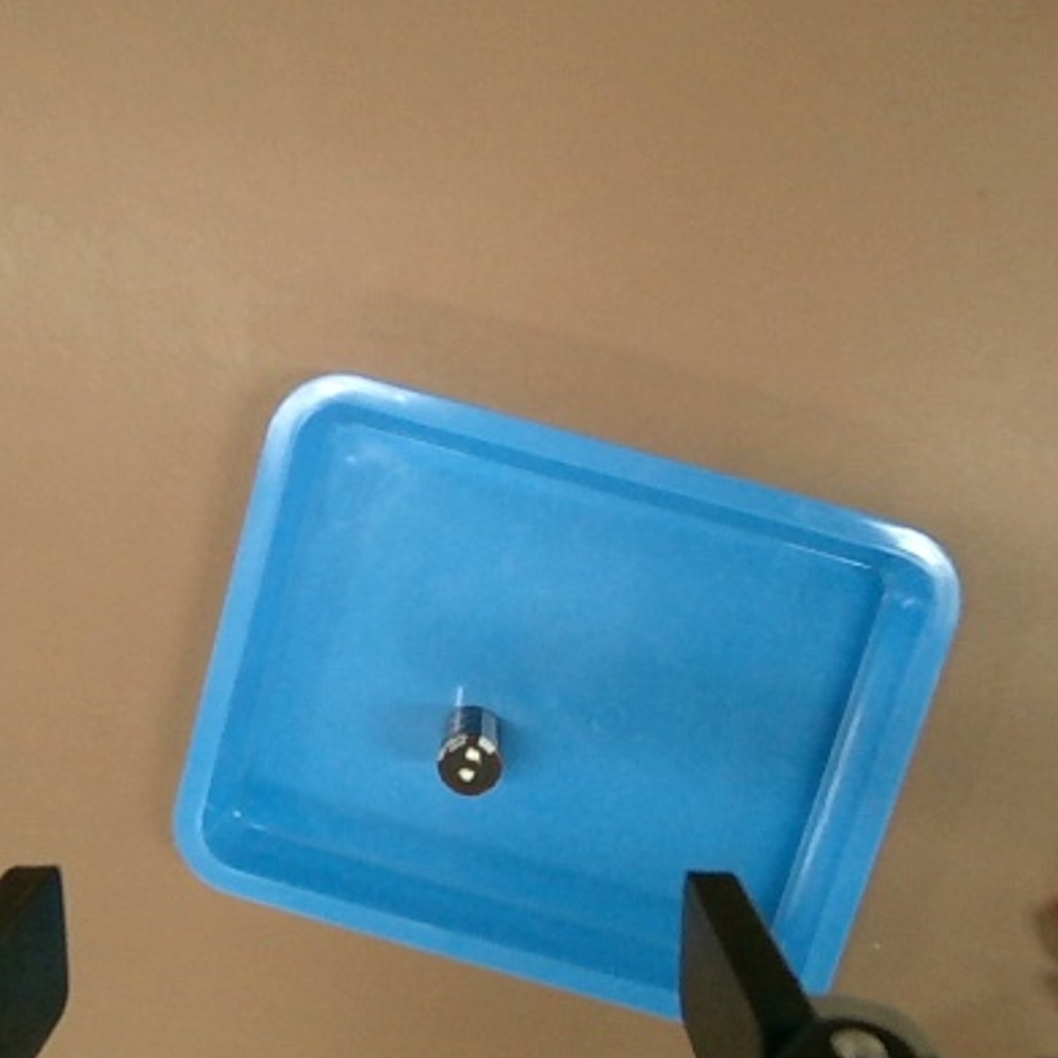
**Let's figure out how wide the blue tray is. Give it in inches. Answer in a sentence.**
The true width of the blue tray is 13.0 inches.

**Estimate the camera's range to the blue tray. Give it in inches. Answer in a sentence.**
Looking through the camera, the blue tray is about 20.5 inches away.

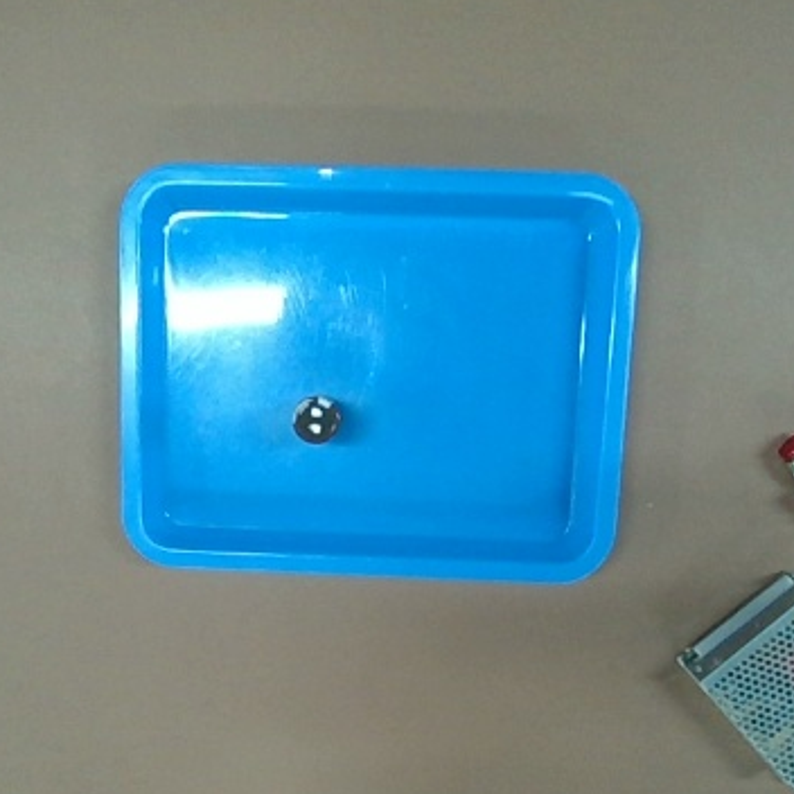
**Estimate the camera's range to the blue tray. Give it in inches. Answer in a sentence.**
Looking through the camera, the blue tray is about 23.2 inches away.

